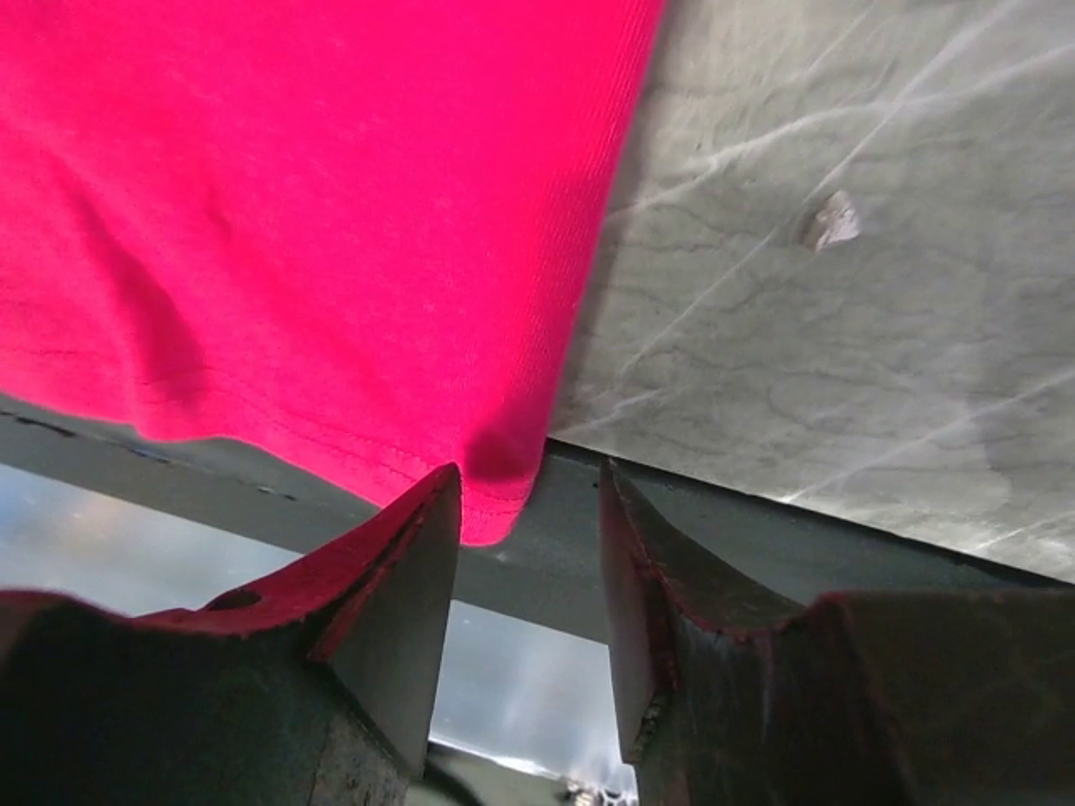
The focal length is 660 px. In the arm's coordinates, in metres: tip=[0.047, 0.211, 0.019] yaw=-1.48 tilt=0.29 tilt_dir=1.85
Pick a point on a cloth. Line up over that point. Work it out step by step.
Cloth: at (299, 225)
Where the gripper would land: (531, 470)
Error right in the picture ≈ -0.041 m
Error up in the picture ≈ 0.057 m
Picture right, in the arm's axes = (cos(yaw), sin(yaw)) = (cos(-1.48), sin(-1.48)) = (0.091, -0.996)
Picture up, in the arm's axes = (-sin(yaw), cos(yaw)) = (0.996, 0.091)
Move = error right · picture right + error up · picture up = -0.041 · (0.091, -0.996) + 0.057 · (0.996, 0.091) = (0.053, 0.046) m
Goal = tip + move = (0.047, 0.211) + (0.053, 0.046) = (0.100, 0.257) m
Distance to move = √(0.053² + 0.046²) = 0.070 m
Lined up before moving (within 0.02 m)? 0.070 ≥ 0.02, so no
